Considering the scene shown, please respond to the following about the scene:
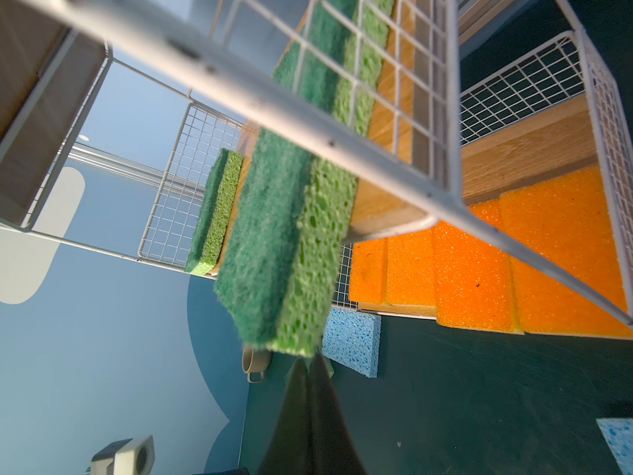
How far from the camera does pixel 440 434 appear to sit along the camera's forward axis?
0.965 feet

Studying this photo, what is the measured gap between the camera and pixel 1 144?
0.527 ft

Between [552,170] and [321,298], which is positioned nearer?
[321,298]

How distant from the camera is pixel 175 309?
71.9cm

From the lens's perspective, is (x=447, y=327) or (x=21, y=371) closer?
(x=447, y=327)

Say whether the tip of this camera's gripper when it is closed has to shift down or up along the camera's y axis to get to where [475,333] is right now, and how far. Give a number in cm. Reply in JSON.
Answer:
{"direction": "down", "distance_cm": 4.5}

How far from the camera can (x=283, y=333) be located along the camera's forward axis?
0.222ft

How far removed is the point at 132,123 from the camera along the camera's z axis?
57.3cm

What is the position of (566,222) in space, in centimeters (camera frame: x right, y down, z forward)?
(19.5, -1.1, 21.9)

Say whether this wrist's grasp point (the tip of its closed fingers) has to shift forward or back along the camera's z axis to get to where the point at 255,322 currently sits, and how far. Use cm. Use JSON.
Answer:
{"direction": "back", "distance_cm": 3.1}

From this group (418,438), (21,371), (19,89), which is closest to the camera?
(19,89)

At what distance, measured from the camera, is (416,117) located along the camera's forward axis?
0.069 m

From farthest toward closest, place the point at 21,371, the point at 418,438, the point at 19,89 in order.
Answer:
the point at 21,371 > the point at 418,438 > the point at 19,89

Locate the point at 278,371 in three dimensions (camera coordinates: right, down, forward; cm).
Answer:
(-8.6, 27.7, 60.2)

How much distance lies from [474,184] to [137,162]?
0.807 metres

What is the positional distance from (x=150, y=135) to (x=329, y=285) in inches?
27.94

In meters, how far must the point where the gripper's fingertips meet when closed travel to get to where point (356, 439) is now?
0.358

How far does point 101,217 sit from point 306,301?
2.705 feet

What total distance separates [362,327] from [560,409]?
0.215 metres

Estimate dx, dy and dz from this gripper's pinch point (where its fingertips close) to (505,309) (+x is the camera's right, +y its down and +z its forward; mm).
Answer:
(166, 11, 144)

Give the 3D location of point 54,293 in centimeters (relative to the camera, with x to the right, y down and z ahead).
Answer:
(-60.8, 12.1, 58.8)

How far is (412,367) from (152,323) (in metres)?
0.650

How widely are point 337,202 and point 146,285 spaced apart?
2.565 feet

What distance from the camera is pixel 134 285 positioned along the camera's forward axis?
678 millimetres

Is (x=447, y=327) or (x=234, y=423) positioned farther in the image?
(x=234, y=423)

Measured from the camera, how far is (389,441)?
1.115 feet

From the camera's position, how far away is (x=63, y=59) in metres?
0.193
